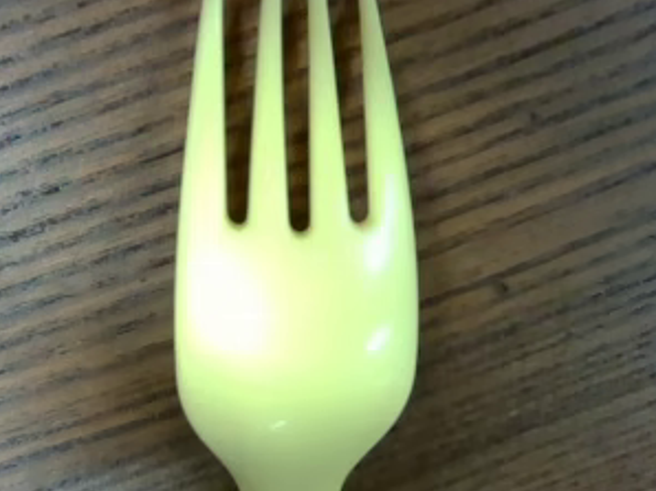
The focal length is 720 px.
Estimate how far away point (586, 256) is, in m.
0.087
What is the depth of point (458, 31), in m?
0.076
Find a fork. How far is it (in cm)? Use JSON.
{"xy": [296, 298], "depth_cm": 7.7}
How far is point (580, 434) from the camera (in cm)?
9.6
